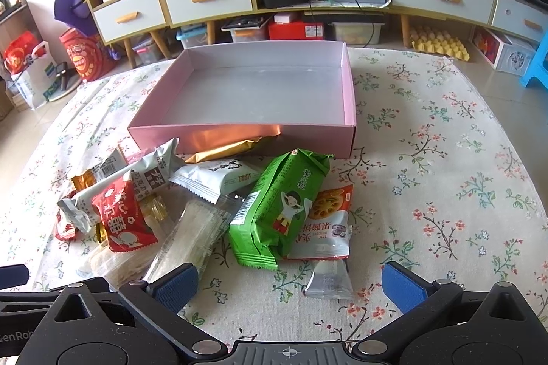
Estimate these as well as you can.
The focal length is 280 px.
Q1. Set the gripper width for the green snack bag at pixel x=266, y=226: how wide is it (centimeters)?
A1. roughly 4.6 centimeters

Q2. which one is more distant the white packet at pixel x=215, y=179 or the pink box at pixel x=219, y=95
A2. The pink box is deeper.

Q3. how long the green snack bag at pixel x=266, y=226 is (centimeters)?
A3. I make the green snack bag at pixel x=266, y=226 about 10.5 centimeters.

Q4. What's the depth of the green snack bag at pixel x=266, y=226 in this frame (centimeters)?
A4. It's roughly 19.8 centimeters from the lens.

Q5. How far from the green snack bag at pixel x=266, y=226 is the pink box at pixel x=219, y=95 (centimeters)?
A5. About 25.4 centimeters.

